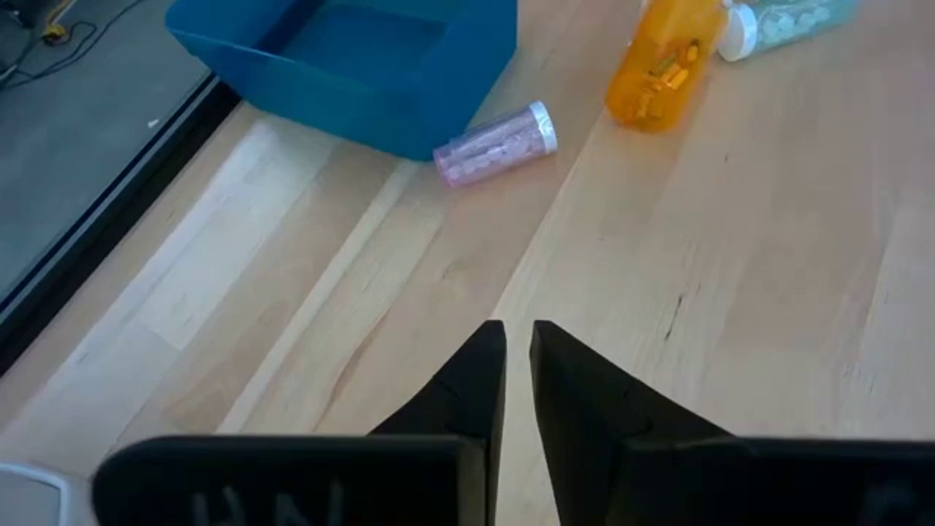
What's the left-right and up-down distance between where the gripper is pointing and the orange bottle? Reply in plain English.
8.3 centimeters to the right and 6.7 centimeters up.
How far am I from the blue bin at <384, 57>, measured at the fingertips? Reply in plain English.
Estimated at 27.5 centimeters.
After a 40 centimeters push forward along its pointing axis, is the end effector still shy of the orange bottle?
No.
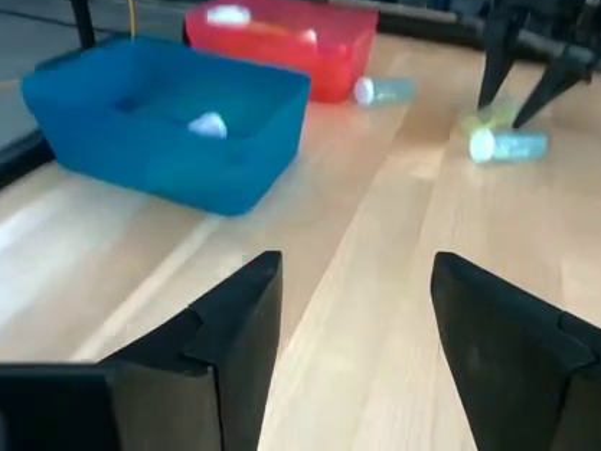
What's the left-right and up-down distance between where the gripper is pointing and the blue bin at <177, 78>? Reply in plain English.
13.5 centimeters to the left and 1.3 centimeters up.
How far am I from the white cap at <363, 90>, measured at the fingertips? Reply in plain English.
Estimated at 39.3 centimeters.
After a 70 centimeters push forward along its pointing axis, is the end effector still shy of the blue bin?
No.
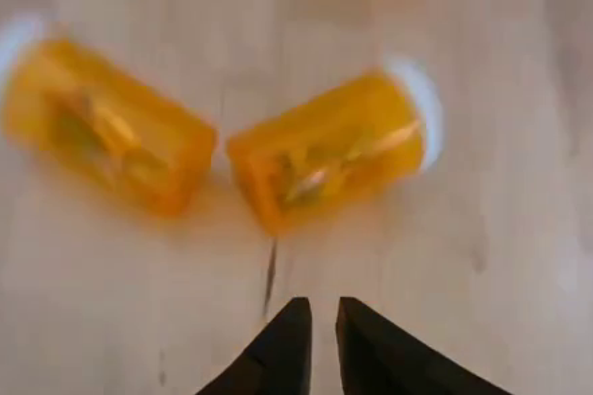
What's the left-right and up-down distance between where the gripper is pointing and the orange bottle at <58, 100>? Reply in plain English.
8.2 centimeters to the left and 5.2 centimeters up.
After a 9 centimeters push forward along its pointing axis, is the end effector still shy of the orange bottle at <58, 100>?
No.
